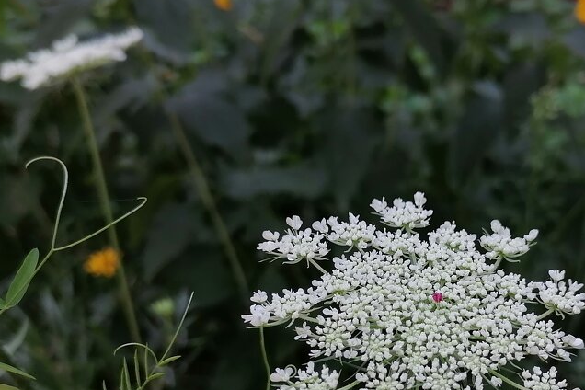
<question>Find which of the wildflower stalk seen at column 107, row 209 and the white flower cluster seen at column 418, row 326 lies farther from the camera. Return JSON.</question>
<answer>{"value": "wildflower stalk"}</answer>
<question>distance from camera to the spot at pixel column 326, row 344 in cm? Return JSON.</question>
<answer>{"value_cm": 29.6}</answer>
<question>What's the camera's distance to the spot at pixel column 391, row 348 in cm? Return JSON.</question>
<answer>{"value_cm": 30.0}</answer>
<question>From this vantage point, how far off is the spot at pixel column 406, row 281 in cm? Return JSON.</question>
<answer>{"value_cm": 31.3}</answer>
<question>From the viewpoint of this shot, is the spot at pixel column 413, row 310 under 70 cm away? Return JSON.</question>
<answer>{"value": true}</answer>
